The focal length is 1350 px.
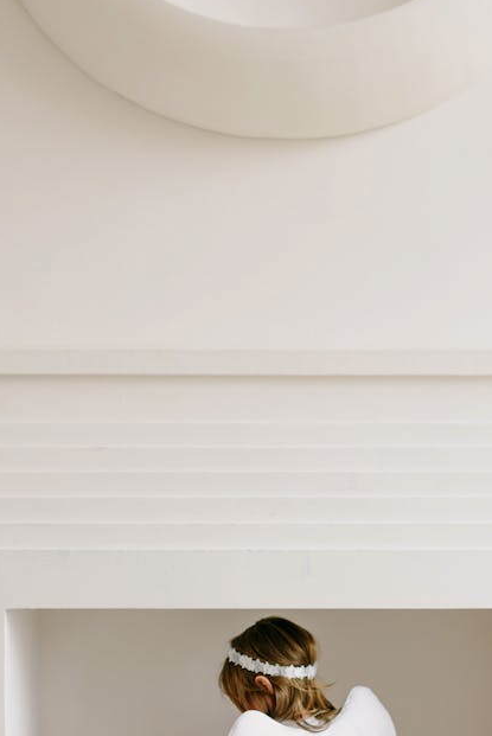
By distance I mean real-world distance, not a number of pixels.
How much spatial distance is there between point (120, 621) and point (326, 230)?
593 mm

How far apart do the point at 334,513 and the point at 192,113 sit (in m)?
0.50

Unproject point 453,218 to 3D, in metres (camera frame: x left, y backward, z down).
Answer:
(-0.25, -1.61, -0.18)

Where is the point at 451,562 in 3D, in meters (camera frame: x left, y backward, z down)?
(-0.24, -1.57, 0.22)

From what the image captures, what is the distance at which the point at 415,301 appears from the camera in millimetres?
1611

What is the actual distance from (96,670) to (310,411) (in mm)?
486

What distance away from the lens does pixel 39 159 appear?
1.61 meters

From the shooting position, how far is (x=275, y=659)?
5.36 feet

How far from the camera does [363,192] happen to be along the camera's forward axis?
161cm

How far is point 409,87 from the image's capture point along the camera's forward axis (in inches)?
61.5

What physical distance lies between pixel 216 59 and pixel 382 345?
0.39 metres

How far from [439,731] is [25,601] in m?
0.60

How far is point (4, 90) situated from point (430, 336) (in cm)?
59

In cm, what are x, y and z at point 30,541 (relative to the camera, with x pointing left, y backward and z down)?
(25, -157, 20)

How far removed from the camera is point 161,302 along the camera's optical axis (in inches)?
63.3

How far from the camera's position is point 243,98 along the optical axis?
1557 millimetres

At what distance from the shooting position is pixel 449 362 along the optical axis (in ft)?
5.17

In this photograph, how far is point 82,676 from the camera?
179 cm
